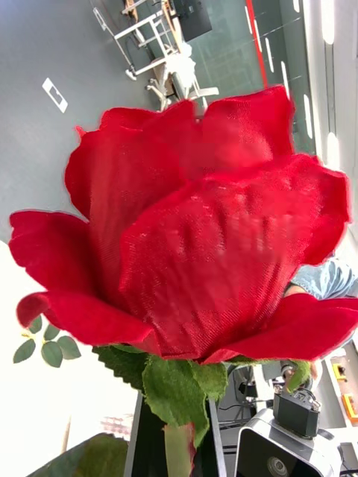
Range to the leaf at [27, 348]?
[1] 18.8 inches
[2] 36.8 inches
1
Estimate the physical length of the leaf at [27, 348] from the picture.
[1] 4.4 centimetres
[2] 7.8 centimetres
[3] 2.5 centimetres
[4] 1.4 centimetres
1
